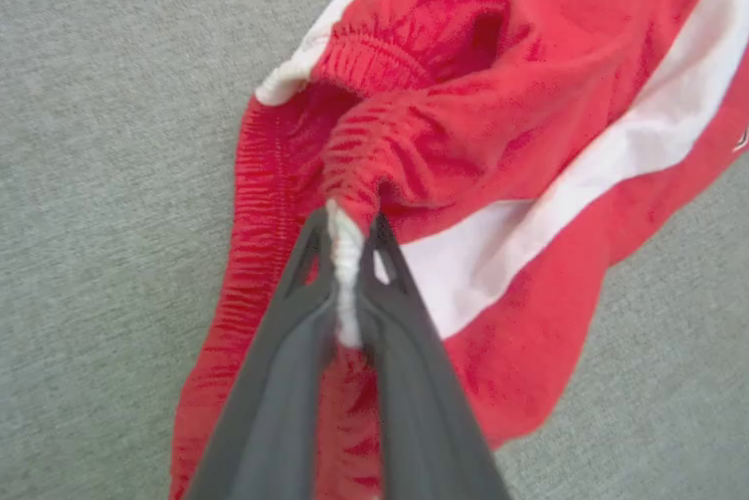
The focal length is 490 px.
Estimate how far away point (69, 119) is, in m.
0.154
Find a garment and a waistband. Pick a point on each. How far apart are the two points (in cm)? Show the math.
Garment: pixel (568, 46), depth ~ 12.8 cm
Waistband: pixel (265, 246), depth ~ 14.8 cm
Offset across the image ~ 9.9 cm
Depth offset = 14.8 - 12.8 = 2.0 cm
Distance = sqrt(offset across the image**2 + depth offset**2) = sqrt(9.9**2 + 2.0**2) = 10.1 cm
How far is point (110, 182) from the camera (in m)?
0.152
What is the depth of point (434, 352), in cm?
7.5
